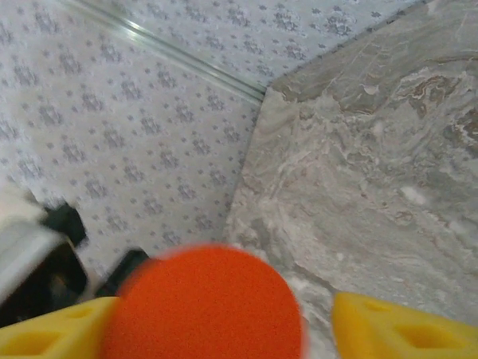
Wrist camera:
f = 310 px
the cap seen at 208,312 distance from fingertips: 1.3 centimeters.
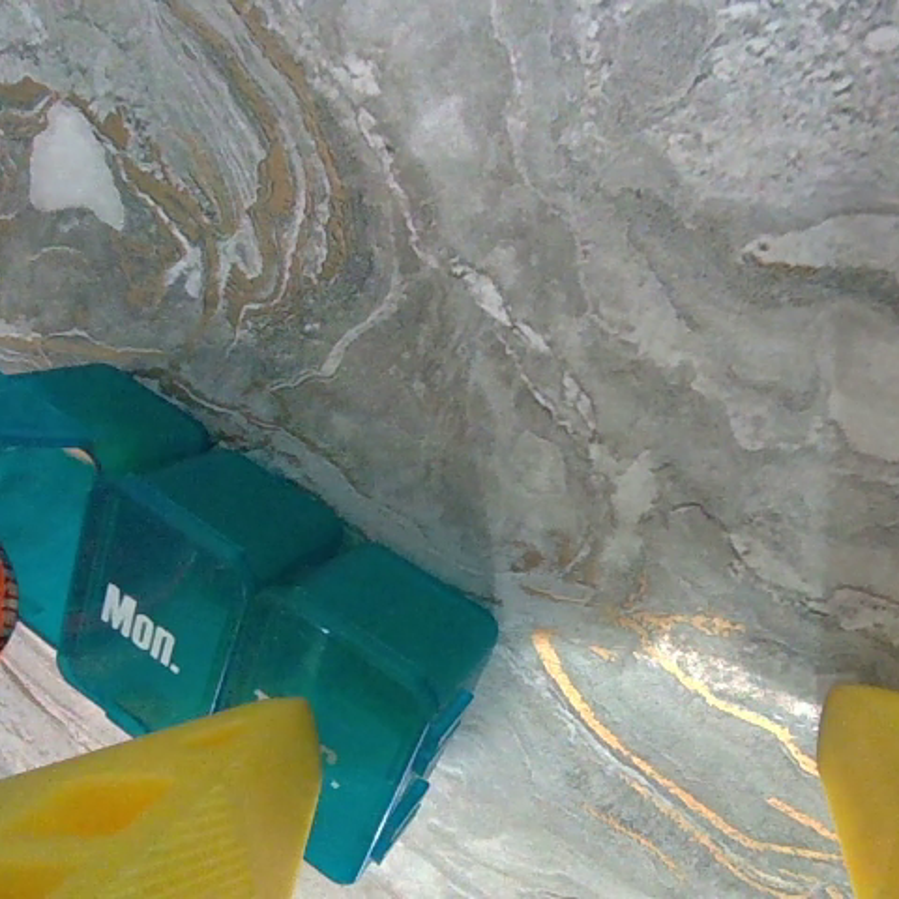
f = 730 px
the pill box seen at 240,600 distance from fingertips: 4.5 centimeters.
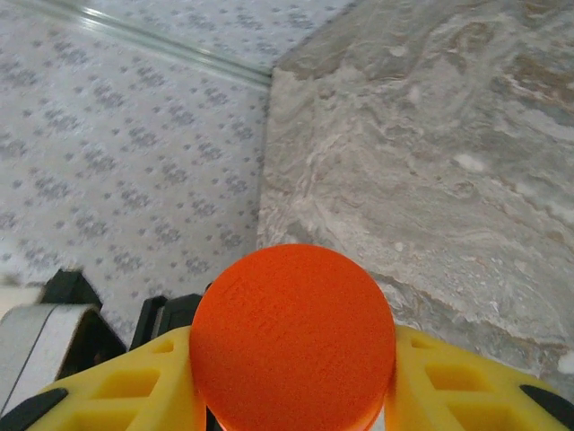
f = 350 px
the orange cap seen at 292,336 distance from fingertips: 1.3 centimeters.
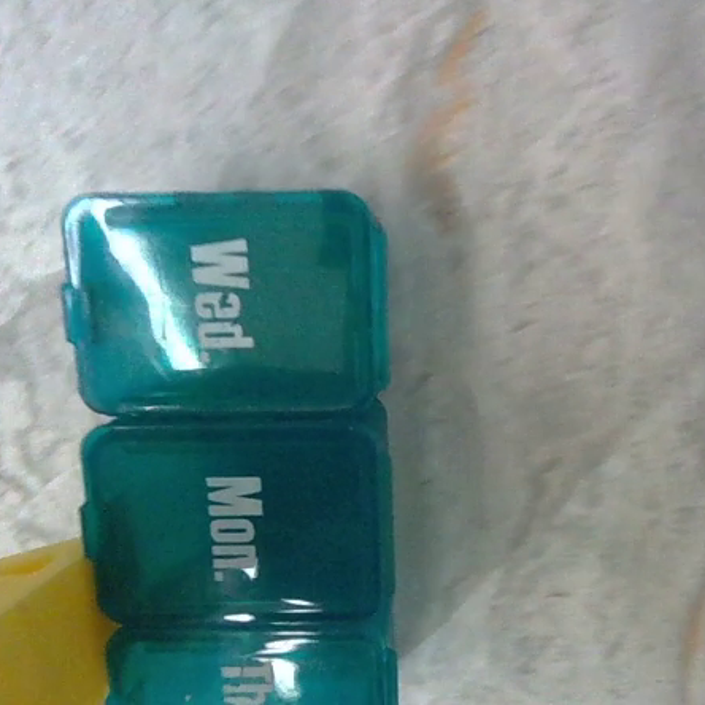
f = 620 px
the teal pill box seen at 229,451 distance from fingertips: 3.5 centimeters.
